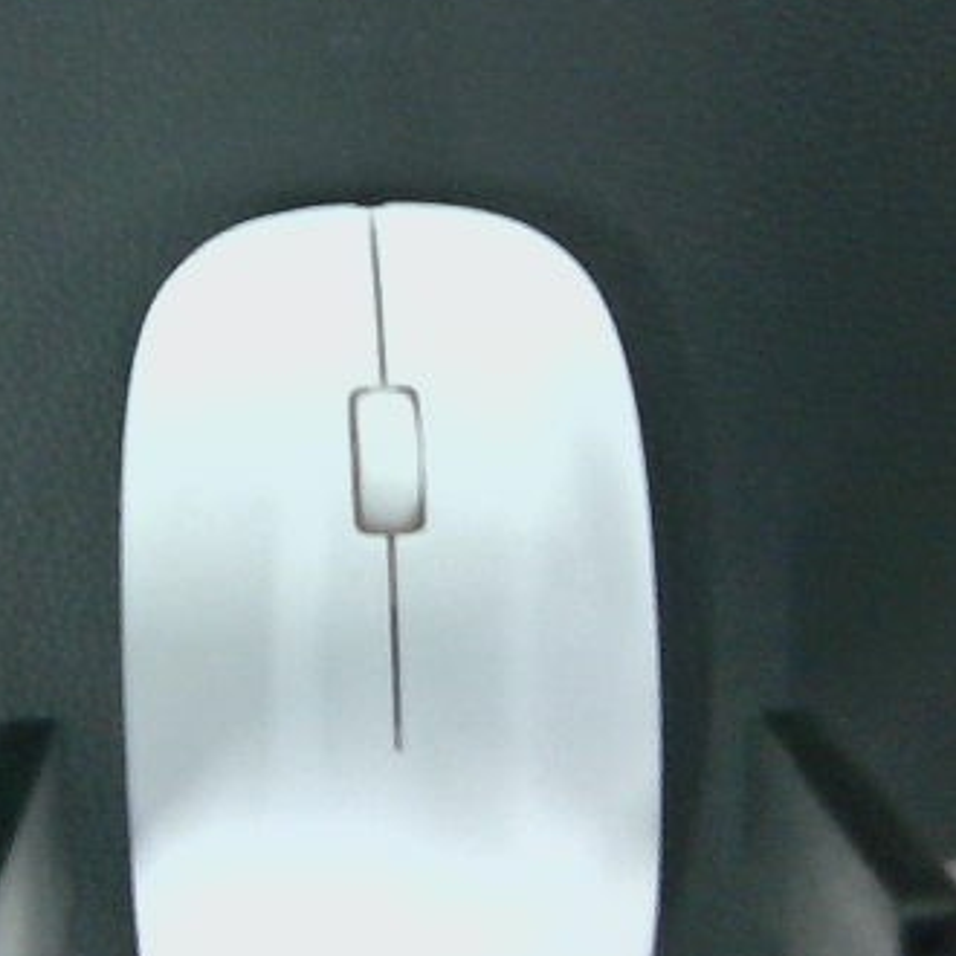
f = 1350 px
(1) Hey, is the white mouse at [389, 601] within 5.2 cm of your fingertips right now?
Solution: yep
